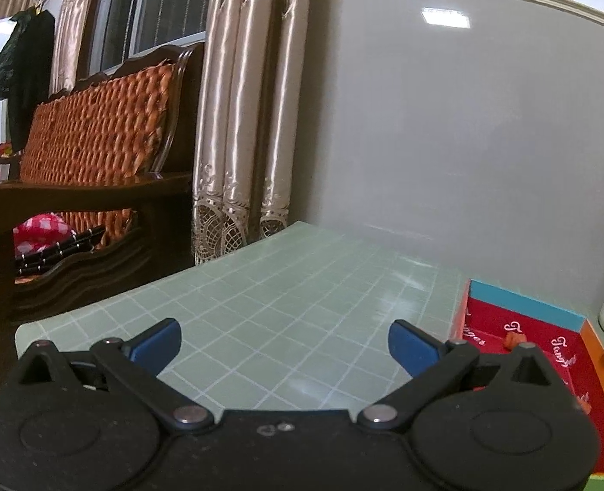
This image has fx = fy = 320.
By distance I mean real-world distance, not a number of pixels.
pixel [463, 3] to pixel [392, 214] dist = 17.7in
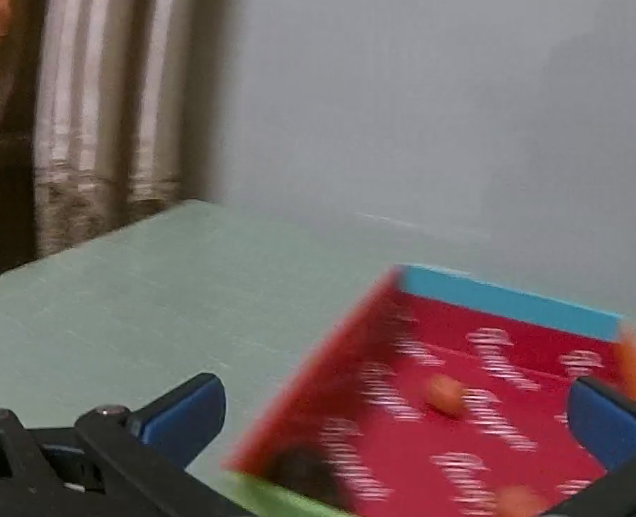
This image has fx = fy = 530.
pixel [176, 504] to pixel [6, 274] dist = 16.4in
